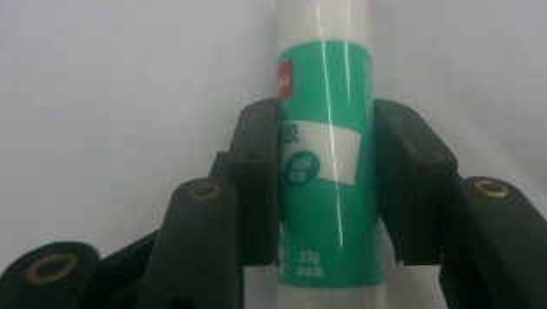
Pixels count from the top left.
**Question:** Estimate, in the real 3D scene, the distance from the green-and-white glue stick at (x=325, y=161) to pixel (x=394, y=226). (in centimetres)
**Answer:** Approx. 1.9 cm

**Question:** Measured from the camera, is pixel (x=446, y=210) farther than pixel (x=11, y=34)?
**Answer:** Nope

**Question:** Could you figure out which of the green-and-white glue stick at (x=325, y=161) and pixel (x=86, y=32) is farther away?
**Answer:** Pixel (x=86, y=32)

